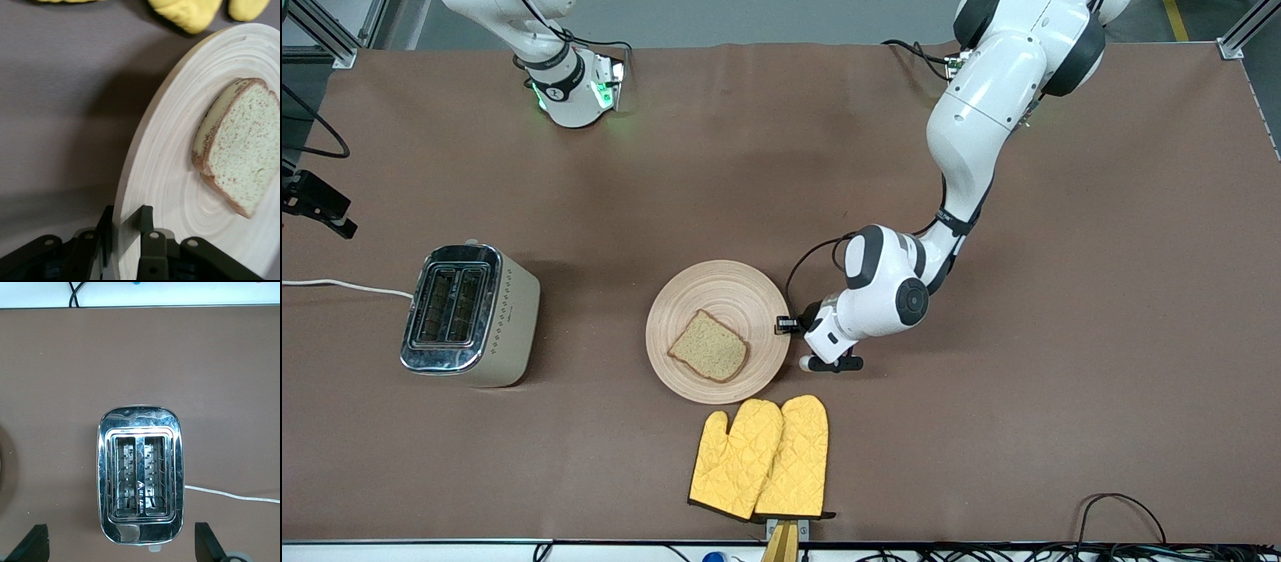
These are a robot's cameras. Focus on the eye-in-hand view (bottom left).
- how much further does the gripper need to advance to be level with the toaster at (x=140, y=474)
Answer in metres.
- Around 0.277 metres
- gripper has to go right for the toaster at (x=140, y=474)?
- Yep
